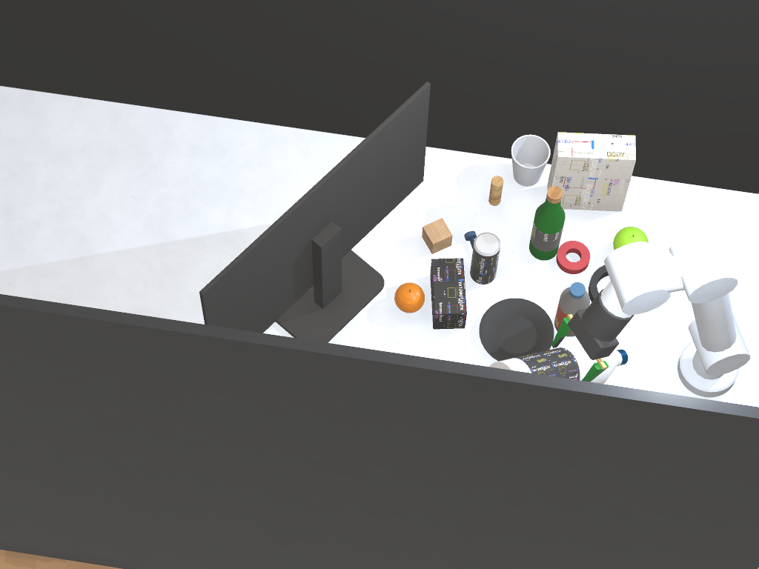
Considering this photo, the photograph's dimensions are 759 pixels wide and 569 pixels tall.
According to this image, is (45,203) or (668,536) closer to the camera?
(668,536)

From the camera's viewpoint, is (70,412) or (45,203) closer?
(70,412)

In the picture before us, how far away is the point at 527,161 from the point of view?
12.594ft

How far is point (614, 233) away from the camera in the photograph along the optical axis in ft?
12.402

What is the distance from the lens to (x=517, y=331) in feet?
12.053

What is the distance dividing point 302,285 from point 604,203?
2.186 ft

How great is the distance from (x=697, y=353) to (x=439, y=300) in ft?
1.684

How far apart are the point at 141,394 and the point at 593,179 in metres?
1.028

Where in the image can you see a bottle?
[548,226]

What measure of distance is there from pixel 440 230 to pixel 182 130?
0.599m

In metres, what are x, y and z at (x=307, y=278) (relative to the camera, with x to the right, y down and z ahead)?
(-0.141, -0.012, 3.571)

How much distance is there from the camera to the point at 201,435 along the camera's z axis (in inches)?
135.12

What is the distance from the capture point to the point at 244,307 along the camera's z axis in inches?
134.08

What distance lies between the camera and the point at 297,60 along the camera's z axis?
4.157m

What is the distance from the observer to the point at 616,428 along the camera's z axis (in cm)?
309.4

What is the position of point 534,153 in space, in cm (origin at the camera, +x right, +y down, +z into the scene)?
(32.1, -27.2, 381.3)

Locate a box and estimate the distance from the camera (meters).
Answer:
(448, 293), 3.634 meters

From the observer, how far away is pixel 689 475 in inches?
127.16

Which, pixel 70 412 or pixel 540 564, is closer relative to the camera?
pixel 70 412
